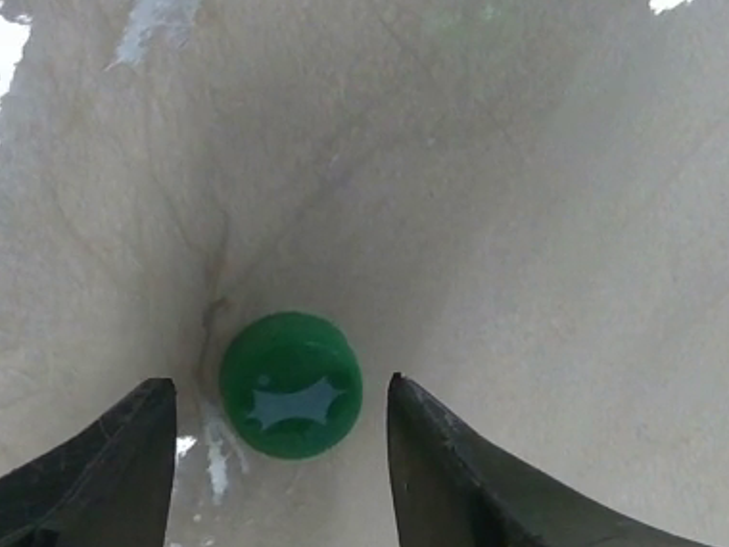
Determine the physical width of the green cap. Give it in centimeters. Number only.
3.0

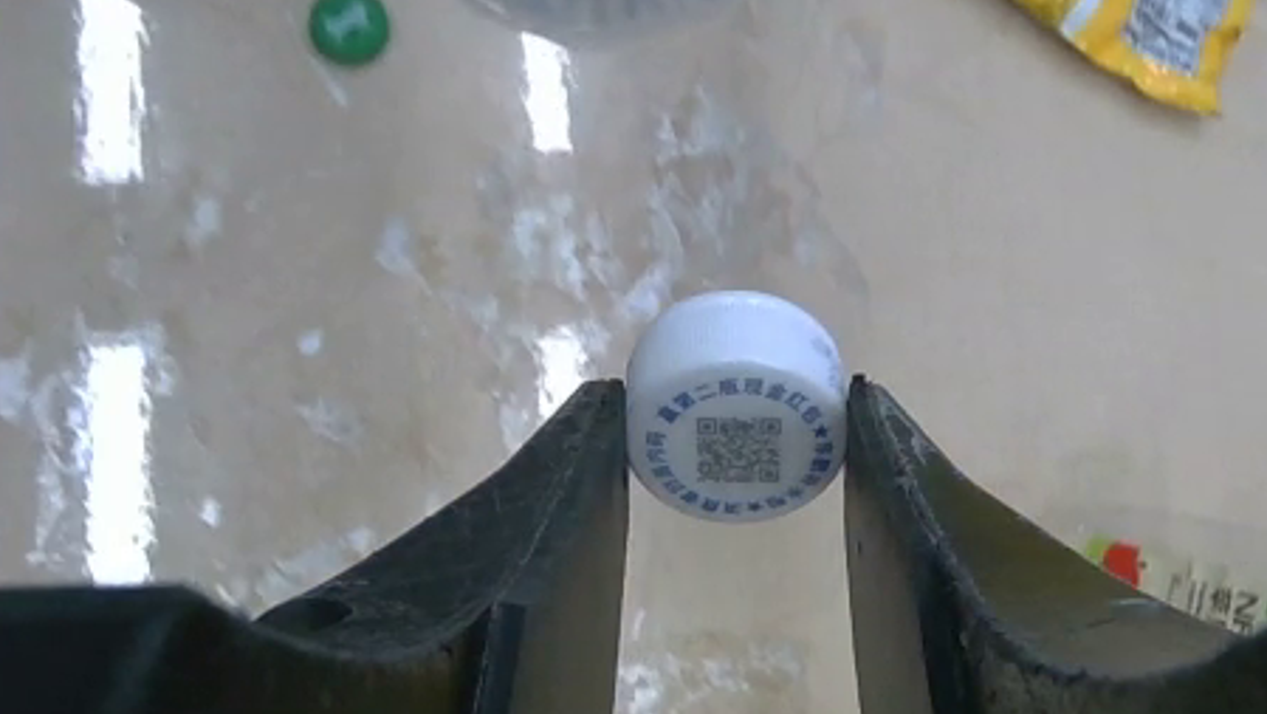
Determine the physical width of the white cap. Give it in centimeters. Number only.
2.7

